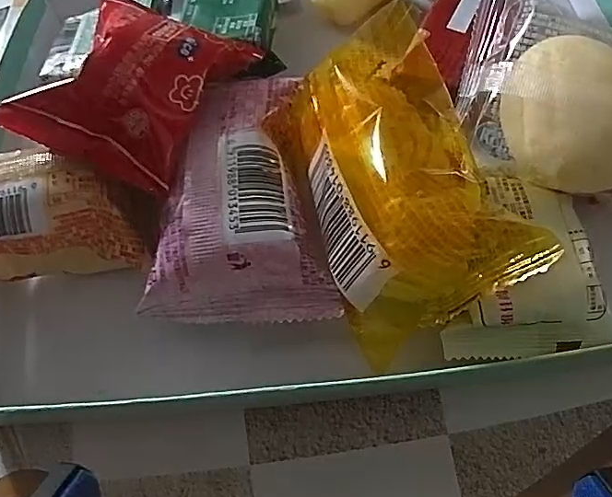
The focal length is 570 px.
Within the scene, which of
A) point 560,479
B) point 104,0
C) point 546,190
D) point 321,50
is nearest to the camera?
point 560,479

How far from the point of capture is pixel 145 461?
178mm

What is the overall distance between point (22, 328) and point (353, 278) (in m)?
0.134

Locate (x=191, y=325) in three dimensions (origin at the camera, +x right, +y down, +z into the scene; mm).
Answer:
(-40, 27, 196)

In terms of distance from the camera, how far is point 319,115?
175 millimetres

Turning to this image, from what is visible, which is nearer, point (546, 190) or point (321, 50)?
point (546, 190)

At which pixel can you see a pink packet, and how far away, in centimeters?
(243,215), 16.8 centimeters

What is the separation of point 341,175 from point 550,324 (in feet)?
0.267

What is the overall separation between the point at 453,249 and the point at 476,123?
0.066 meters

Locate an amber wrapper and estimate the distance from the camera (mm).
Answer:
(403, 168), 155 mm

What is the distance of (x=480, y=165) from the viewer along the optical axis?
191 millimetres

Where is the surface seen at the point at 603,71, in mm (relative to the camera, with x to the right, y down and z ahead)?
(96, -60, 162)

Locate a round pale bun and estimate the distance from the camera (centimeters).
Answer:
[580,113], 16.2 centimeters

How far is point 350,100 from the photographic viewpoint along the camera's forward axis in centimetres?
16.9

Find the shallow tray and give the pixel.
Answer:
(173, 395)

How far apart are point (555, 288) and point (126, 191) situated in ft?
0.470

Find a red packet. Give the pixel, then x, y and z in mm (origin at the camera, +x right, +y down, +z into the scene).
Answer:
(128, 81), at (-57, -54, 170)

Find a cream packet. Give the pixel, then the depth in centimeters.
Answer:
[16,225], 17.3 centimeters

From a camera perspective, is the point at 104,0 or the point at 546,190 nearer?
the point at 546,190

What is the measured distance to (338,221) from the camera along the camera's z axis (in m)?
0.162

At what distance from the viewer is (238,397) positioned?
0.156 metres

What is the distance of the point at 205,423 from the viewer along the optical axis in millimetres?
182

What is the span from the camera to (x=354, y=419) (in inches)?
6.98
